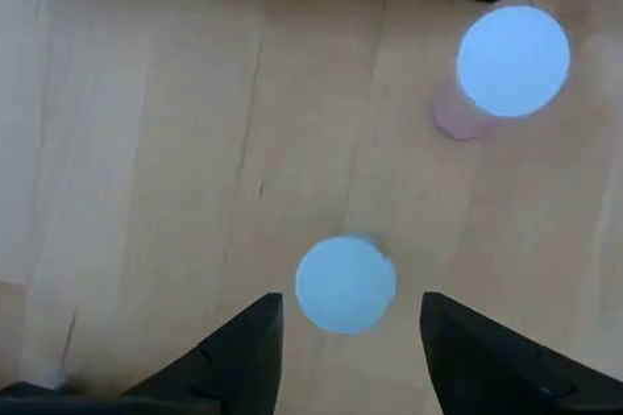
In the plane at right angles to the fingers, the tool must move to align with the pinkish bottle at pixel [505, 71] by 0.036 metres right and 0.059 metres up.
The along-axis distance from the fingertips to the pinkish bottle at pixel [505, 71] works out to 0.013 metres.
